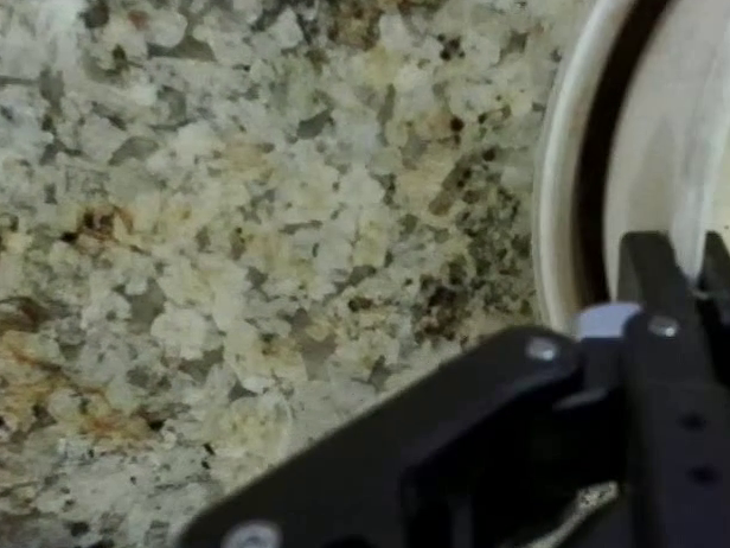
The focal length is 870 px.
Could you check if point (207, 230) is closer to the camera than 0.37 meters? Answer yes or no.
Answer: Yes.
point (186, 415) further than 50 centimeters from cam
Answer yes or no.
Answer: No.
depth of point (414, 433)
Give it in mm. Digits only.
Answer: 104
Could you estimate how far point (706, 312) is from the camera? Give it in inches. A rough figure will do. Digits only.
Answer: 6
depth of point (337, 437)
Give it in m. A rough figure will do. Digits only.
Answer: 0.11
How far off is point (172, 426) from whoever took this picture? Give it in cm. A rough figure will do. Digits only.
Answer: 30
